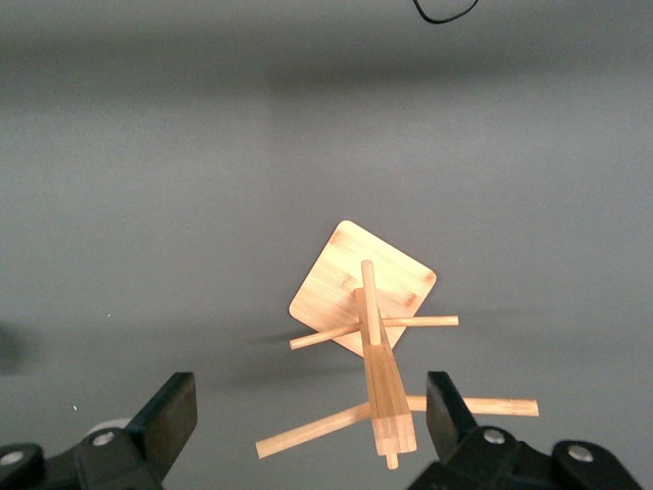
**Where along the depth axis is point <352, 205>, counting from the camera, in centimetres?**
Maybe 56.9 centimetres.

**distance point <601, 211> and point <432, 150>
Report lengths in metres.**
approx 0.261 metres

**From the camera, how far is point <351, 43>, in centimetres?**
It's 54.6 centimetres away.

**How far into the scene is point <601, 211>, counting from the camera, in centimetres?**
56.4 centimetres or so.

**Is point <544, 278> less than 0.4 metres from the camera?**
no

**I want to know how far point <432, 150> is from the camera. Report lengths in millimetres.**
The camera is 559 millimetres from point <432, 150>.

